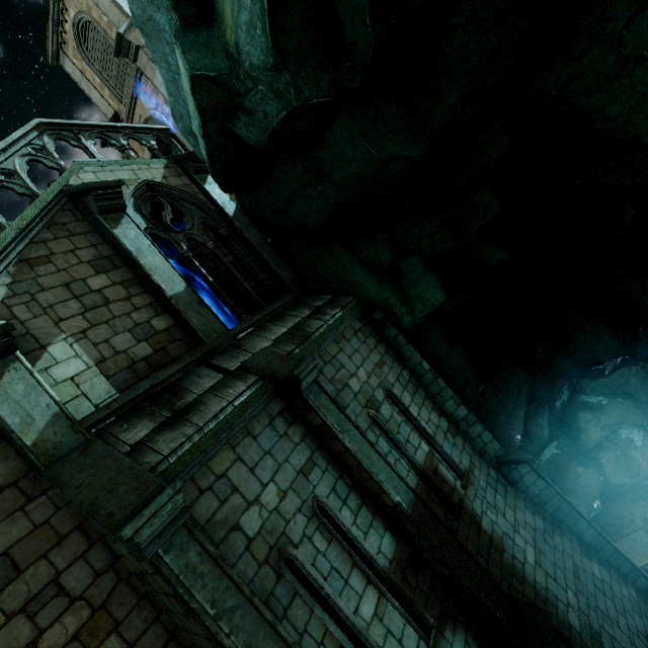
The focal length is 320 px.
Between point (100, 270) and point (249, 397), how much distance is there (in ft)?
13.5

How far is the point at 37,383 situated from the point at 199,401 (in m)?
2.25

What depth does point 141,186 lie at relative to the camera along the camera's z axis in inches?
325

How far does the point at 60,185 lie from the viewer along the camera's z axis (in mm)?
6852

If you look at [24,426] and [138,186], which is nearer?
[24,426]

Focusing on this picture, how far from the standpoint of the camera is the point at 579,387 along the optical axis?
1509cm

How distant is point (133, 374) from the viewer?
5.94m

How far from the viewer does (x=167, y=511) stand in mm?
3648

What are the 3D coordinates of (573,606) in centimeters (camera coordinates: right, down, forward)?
(587, 665, 762)

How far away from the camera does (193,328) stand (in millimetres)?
6688

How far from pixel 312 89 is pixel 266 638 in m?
7.16

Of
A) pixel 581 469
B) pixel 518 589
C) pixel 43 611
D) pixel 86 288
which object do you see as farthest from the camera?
pixel 581 469

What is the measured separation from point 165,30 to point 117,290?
458cm

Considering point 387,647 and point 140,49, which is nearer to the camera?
point 387,647

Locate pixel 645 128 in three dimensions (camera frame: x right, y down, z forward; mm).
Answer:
(6178, -3765, 6227)

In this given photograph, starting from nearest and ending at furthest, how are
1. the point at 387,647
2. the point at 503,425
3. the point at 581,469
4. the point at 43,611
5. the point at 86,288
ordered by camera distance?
the point at 43,611
the point at 387,647
the point at 86,288
the point at 503,425
the point at 581,469

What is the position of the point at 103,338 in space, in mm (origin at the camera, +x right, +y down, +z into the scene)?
(-4062, 271, 5977)

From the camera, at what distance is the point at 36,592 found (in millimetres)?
4000

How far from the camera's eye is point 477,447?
9.18m

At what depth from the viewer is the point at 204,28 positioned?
16.0 feet

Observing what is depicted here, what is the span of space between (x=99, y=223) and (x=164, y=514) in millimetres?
6056

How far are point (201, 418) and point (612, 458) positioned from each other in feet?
57.7

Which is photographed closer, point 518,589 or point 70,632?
point 70,632
